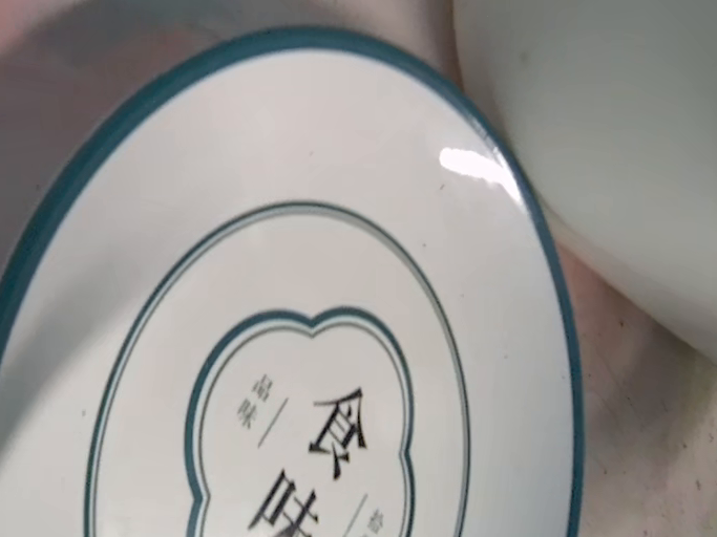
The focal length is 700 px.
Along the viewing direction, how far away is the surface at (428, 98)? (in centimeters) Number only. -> 17.5
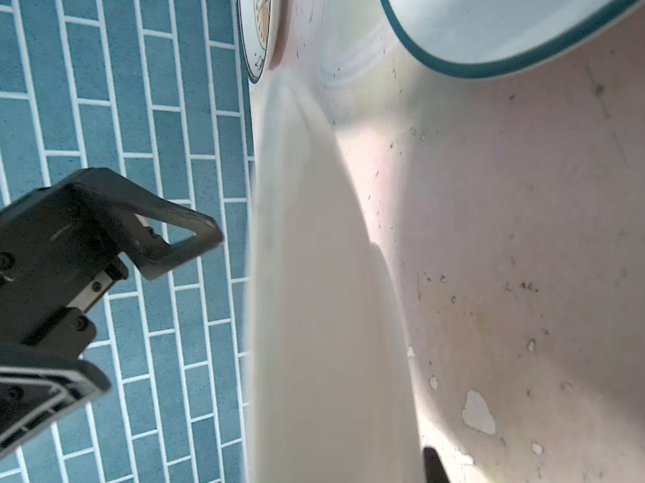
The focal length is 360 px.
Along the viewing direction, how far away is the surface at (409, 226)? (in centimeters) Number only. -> 18.4
